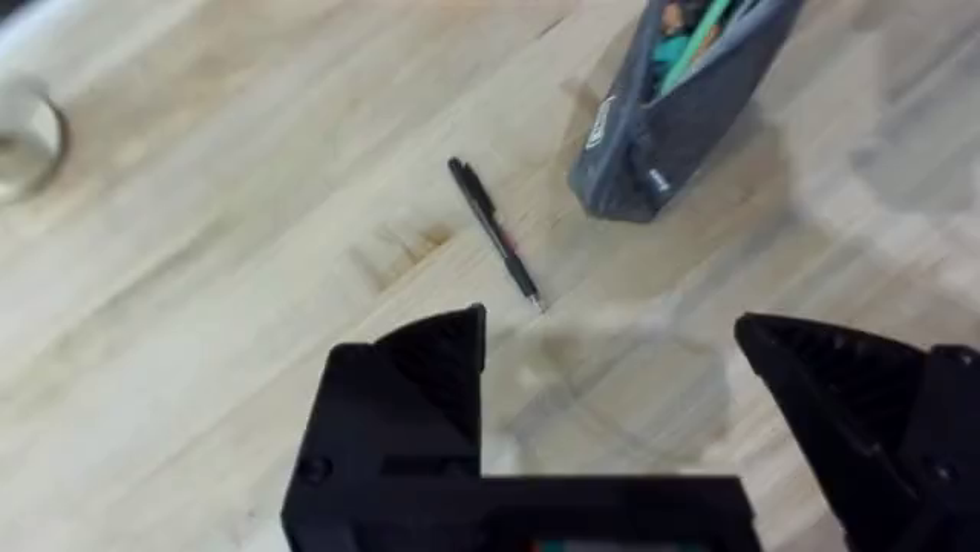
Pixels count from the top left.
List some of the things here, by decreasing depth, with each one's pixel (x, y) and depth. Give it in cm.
- black pen: [473, 190]; 44.1 cm
- dark gray pencil case: [639, 151]; 35.9 cm

